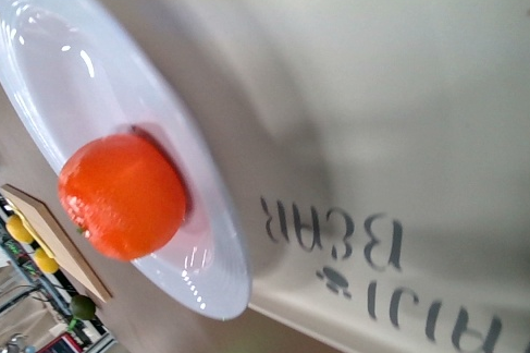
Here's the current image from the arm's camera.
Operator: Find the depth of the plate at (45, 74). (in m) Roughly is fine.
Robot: 0.26
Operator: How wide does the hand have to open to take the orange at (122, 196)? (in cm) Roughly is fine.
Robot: 6
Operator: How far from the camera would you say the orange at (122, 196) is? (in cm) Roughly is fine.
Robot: 23
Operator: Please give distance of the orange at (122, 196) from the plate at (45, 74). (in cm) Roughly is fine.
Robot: 10
